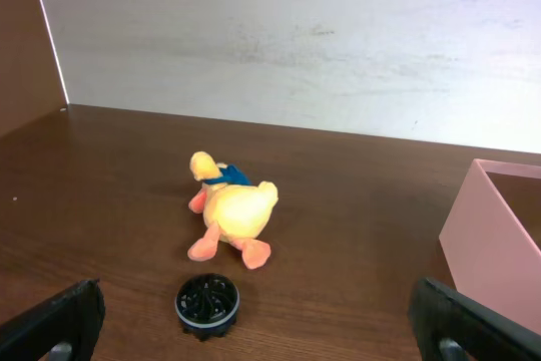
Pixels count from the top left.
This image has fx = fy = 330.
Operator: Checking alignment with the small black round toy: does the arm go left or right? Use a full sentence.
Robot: Measured against the claw, the small black round toy lies left.
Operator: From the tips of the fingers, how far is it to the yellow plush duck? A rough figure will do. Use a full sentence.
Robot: From the fingertips, the distance to the yellow plush duck comes to 23 cm.
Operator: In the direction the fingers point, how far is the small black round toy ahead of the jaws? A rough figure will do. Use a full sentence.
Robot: For the fingertips to be even with the small black round toy, the arm must advance 12 cm.
